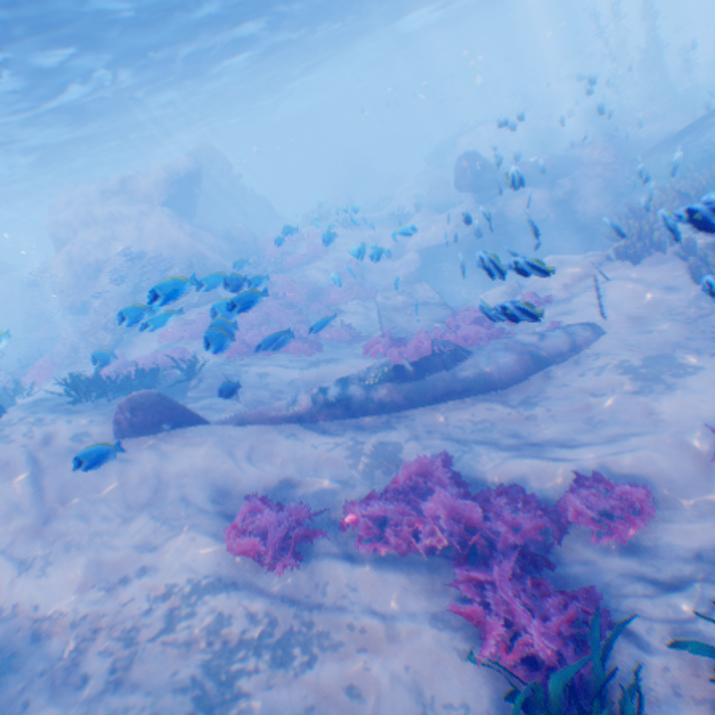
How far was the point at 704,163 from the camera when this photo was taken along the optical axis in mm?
17844

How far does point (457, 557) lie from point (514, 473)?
2231 millimetres

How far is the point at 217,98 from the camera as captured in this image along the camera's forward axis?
3597cm

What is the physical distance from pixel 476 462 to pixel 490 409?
5.71 ft

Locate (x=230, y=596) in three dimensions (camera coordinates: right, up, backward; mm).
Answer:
(-1770, -3216, -7077)

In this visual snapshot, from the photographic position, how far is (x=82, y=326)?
66.2 feet

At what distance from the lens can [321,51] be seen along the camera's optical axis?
117 ft

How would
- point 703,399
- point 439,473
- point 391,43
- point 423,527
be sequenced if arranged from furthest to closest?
point 391,43
point 703,399
point 439,473
point 423,527

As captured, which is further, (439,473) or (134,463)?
(134,463)

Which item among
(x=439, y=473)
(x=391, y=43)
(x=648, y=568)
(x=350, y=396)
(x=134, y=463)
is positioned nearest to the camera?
(x=648, y=568)

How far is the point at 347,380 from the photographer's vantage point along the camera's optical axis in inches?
434

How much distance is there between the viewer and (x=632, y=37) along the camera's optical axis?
56877mm

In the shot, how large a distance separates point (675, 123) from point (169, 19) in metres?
23.4

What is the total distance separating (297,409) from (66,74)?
18.6 m

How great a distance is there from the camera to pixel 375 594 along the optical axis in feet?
22.9

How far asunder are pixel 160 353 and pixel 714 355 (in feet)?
46.1

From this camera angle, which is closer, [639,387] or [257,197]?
[639,387]

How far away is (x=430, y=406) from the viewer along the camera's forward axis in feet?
35.9

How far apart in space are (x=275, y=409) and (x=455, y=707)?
6185 mm

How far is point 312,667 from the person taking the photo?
6.24 meters

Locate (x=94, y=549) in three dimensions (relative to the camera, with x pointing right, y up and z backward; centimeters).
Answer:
(-427, -309, -808)

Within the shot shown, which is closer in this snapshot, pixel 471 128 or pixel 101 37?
pixel 101 37

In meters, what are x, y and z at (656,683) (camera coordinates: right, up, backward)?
(2.77, -3.05, -5.48)
